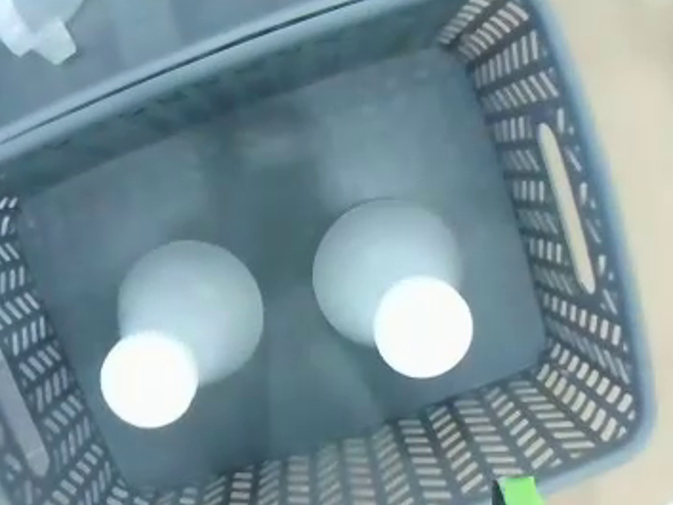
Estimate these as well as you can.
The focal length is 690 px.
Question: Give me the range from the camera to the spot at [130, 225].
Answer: about 39.1 centimetres

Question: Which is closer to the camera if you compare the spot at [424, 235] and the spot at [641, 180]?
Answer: the spot at [424, 235]

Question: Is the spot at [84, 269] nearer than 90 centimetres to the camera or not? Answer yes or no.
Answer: yes

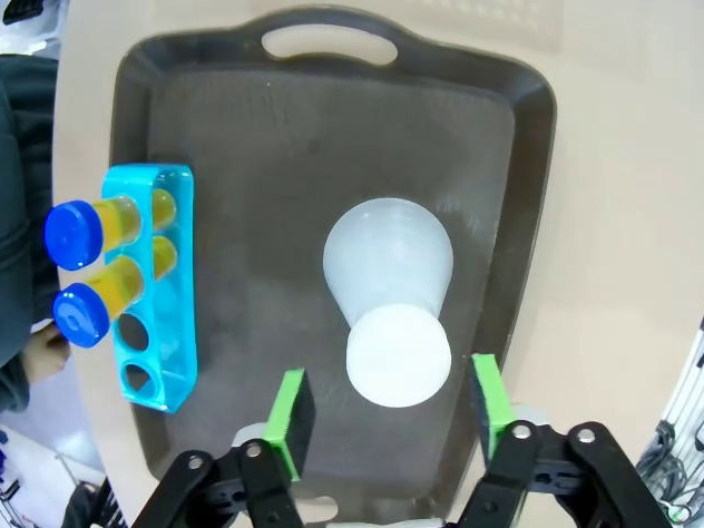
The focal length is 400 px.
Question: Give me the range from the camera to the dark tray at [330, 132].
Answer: about 25.0 centimetres

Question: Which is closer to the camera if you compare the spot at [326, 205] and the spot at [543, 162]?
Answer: the spot at [543, 162]

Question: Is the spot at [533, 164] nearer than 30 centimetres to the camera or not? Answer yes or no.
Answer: yes

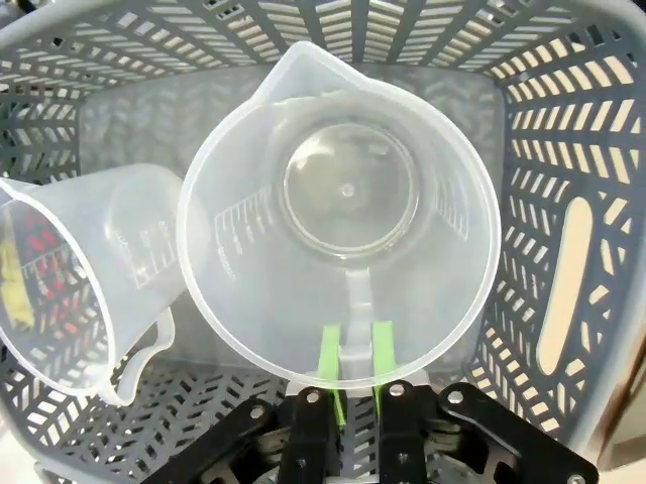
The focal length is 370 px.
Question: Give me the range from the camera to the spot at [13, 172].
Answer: about 15.7 centimetres

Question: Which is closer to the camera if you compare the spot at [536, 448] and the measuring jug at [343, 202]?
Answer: the spot at [536, 448]

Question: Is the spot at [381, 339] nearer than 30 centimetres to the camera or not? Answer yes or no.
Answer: yes

